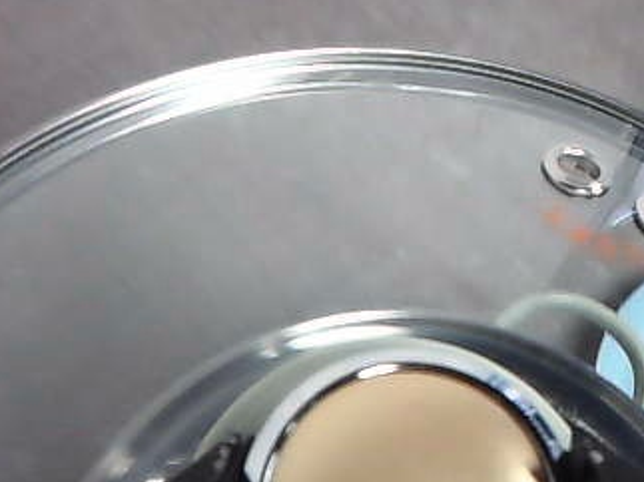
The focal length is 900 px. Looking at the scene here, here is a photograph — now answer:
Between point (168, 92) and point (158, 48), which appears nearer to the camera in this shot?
point (168, 92)

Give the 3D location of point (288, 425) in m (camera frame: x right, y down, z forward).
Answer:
(-0.004, 0.023, 0.114)

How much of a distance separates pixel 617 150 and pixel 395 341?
0.116 m

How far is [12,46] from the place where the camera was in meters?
0.615

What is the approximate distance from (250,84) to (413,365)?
11.7 cm

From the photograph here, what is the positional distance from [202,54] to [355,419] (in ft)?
1.735

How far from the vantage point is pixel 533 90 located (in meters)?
0.211

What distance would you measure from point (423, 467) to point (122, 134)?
0.434 ft

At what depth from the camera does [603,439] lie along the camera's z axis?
174 millimetres

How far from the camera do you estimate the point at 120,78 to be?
0.600 meters

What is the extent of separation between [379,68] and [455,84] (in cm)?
1.8

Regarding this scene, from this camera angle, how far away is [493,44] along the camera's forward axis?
625 mm

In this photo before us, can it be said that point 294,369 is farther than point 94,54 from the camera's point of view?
No

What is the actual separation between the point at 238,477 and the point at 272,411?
12mm

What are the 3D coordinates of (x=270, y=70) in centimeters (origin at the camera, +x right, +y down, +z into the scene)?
(-1.2, -4.0, 21.6)

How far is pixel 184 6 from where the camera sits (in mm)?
638

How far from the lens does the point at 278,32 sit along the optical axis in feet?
2.054

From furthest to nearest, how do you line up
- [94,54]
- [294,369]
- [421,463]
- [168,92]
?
[94,54], [168,92], [294,369], [421,463]

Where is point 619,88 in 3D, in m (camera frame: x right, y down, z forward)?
(0.202, -0.104, 0.606)

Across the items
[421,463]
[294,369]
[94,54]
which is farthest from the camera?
[94,54]

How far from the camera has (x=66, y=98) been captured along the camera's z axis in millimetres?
591

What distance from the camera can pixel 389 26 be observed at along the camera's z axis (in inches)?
24.89
